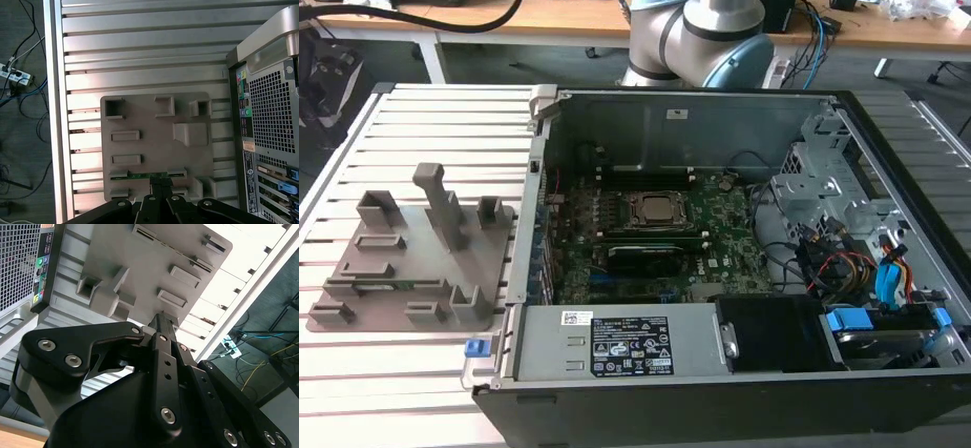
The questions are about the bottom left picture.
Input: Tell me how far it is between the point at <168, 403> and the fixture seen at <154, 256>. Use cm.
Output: 29.4
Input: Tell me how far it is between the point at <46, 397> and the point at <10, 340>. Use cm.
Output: 26.1
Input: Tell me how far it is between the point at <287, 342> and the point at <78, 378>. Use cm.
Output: 160.2
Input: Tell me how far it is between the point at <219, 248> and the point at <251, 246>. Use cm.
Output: 7.0
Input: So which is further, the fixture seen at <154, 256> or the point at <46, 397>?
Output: fixture seen at <154, 256>
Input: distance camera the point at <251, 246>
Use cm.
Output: 31.0
